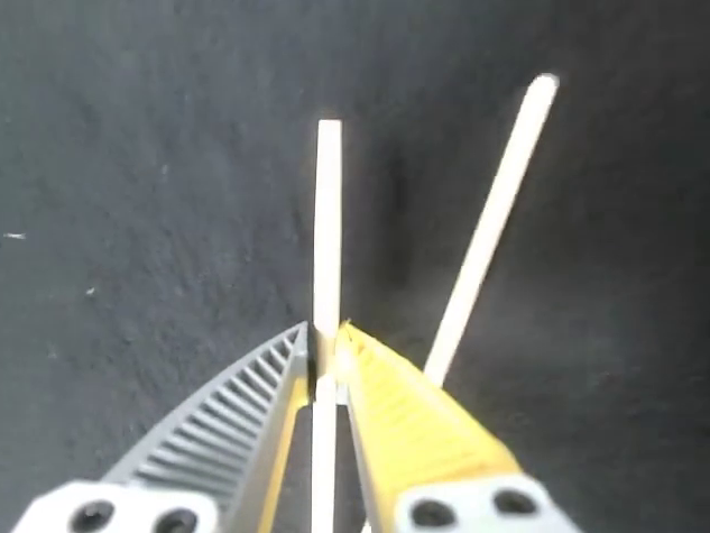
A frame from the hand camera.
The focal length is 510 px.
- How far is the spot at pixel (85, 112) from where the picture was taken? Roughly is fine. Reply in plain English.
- 0.13 m, roughly.
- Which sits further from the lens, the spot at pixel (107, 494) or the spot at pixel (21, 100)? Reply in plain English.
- Farther: the spot at pixel (21, 100)
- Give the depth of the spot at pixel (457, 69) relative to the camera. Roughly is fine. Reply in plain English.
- I'd say 0.12 m.
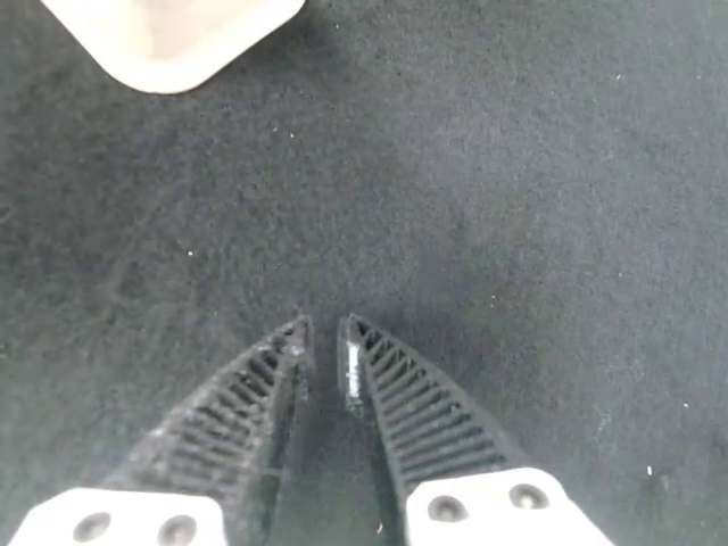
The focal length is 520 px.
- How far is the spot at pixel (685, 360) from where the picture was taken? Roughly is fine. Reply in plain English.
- 0.20 m, roughly.
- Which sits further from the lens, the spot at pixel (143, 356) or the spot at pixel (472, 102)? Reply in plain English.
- Farther: the spot at pixel (472, 102)
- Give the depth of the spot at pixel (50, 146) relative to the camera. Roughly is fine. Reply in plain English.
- I'd say 0.14 m.
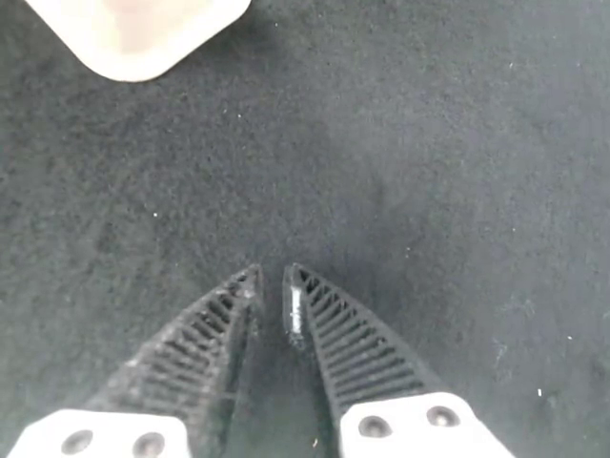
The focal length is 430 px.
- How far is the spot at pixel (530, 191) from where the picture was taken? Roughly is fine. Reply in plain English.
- 0.21 m, roughly.
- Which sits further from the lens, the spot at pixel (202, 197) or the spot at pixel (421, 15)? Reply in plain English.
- Farther: the spot at pixel (421, 15)
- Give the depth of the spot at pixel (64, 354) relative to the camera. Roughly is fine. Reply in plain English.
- I'd say 0.13 m.
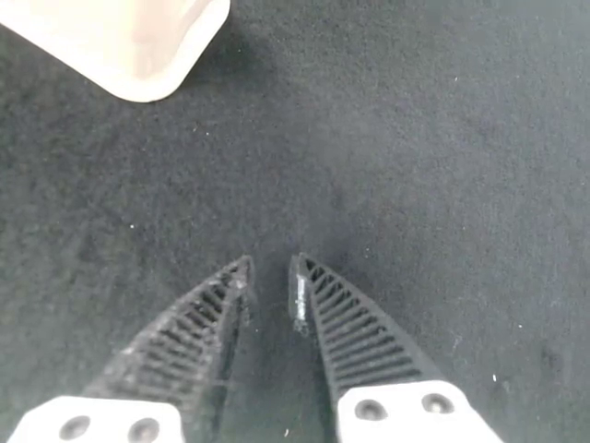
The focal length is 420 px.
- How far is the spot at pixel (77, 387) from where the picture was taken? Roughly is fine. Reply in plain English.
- 0.14 m, roughly.
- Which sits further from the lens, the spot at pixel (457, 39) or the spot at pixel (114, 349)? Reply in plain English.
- Farther: the spot at pixel (457, 39)
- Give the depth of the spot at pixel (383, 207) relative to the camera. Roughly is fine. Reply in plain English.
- I'd say 0.19 m.
